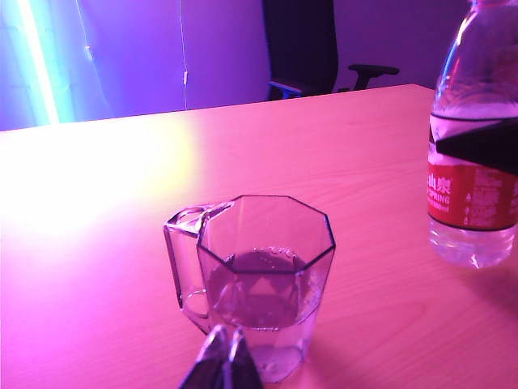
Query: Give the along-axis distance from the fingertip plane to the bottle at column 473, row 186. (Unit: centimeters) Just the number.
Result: 17.8
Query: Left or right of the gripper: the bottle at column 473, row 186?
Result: right
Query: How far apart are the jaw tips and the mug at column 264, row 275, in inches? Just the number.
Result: 3.5
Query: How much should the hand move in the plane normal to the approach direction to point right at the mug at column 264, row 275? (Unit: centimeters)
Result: right by 0.8, then down by 4.5
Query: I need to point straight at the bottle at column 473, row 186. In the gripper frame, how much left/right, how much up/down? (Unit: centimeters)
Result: right by 16.1, then down by 4.7
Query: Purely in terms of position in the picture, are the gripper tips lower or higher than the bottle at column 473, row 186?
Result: lower
